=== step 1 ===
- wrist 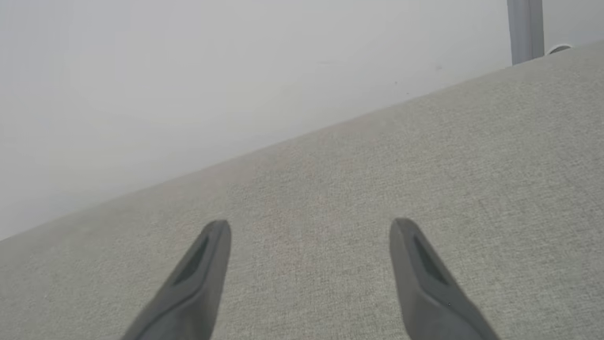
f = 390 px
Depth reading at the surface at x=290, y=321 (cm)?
Estimated at 25.1 cm.

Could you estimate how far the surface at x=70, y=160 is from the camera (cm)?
68.3 cm or so.

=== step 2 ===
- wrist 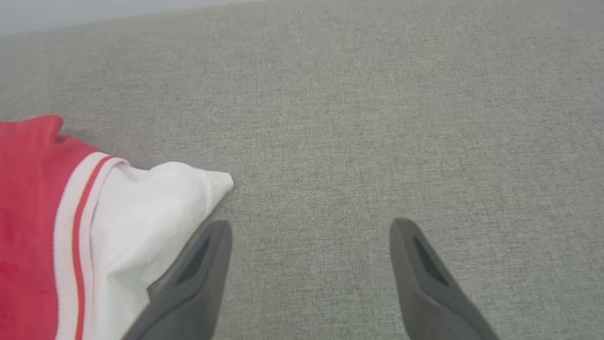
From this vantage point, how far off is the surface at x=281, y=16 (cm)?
Looks like 31.8 cm.

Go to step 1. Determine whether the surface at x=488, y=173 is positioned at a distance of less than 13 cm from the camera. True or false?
False.

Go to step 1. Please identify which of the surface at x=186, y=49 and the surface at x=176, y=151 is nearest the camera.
That's the surface at x=186, y=49.

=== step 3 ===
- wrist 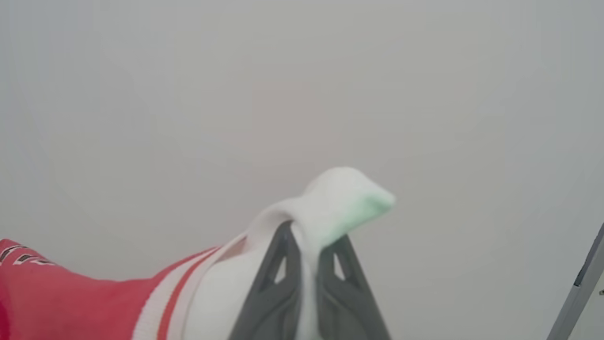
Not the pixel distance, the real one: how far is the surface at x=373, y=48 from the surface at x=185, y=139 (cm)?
roughly 27.5 cm

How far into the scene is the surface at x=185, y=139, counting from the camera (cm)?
I'd say 53.8 cm.

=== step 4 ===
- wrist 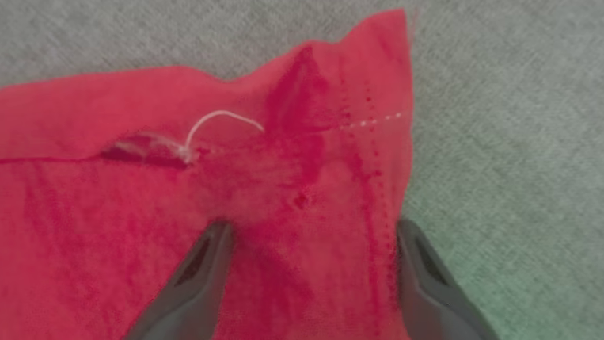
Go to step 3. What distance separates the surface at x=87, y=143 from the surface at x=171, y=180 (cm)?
Roughly 13.4 cm.

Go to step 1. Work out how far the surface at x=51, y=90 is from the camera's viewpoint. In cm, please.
Its depth is about 61.2 cm.

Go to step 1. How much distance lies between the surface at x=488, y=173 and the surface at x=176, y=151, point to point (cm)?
It comes to 52.4 cm.

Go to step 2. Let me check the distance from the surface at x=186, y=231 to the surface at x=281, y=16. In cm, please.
Somewhere around 20.4 cm.

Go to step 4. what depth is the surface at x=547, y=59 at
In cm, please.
It's 10.8 cm away.

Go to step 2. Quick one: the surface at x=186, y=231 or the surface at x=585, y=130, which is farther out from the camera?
The surface at x=585, y=130 is further away.

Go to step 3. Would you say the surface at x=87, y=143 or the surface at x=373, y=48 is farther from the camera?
The surface at x=87, y=143, it's more distant.

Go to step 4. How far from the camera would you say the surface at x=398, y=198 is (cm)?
Depth: 10.2 cm.

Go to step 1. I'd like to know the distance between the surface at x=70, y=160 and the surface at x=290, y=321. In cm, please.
Best guess: 59.7 cm.

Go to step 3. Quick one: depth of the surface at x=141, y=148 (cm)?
Estimated at 55.6 cm.

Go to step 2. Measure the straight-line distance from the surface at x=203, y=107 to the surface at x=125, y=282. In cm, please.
Just about 12.6 cm.

